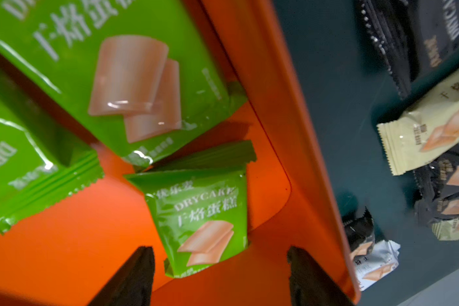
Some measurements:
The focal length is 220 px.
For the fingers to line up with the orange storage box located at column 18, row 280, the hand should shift 10 cm left.
